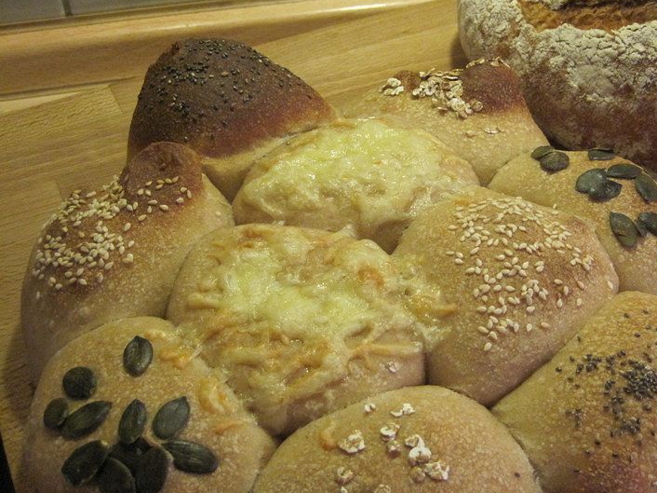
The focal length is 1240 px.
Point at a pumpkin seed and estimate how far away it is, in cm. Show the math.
Position in the image: (191, 457)
Edge pixels: (162, 444), (216, 467)
Size in pixels = sqrt((216 - 162)^2 + (467 - 444)^2) = 59 px
Real size: about 1.4 cm
Depth = focal length * real size / size in pixels = 1240 * 1.4 / 59 = 29.4 cm
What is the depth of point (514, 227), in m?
0.339
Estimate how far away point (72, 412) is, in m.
0.304
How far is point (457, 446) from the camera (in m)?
0.298
